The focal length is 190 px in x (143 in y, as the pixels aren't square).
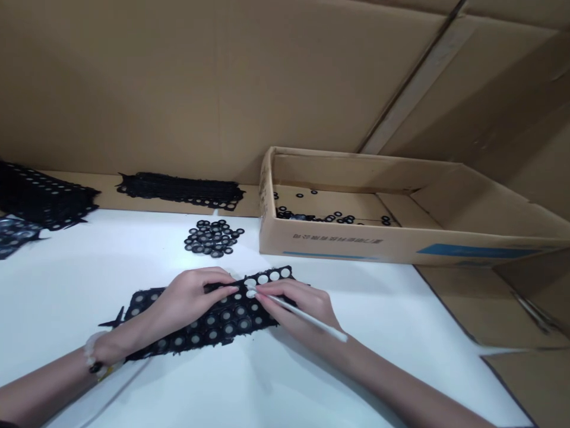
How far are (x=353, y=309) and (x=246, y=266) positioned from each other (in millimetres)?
203

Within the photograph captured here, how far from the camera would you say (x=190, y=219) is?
0.402m

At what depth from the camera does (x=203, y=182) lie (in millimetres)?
513

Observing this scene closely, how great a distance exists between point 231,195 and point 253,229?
153 mm

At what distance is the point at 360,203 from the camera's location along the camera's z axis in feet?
1.864

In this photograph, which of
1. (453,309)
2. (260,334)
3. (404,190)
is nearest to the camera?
(260,334)

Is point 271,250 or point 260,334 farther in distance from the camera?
point 271,250

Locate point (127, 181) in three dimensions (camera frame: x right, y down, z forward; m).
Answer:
(-0.418, -0.114, 0.431)

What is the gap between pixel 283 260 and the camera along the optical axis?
0.377m

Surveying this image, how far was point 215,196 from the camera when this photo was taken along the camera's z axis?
1.560ft

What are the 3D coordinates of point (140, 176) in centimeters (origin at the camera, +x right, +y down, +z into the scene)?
(-39.6, -13.7, 45.1)

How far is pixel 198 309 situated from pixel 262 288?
0.277 feet

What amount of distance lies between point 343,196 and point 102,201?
2.068ft

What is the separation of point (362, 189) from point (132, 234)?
24.30 inches

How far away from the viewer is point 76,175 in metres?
0.393

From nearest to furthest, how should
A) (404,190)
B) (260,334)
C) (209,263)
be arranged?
(260,334), (209,263), (404,190)

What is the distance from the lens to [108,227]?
33.1cm

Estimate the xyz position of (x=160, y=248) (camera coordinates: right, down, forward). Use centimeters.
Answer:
(-24.3, 8.9, 32.8)

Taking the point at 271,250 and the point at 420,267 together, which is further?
the point at 420,267

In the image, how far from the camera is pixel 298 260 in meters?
0.381

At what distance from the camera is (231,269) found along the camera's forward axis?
0.333 metres

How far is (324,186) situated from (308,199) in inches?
3.16
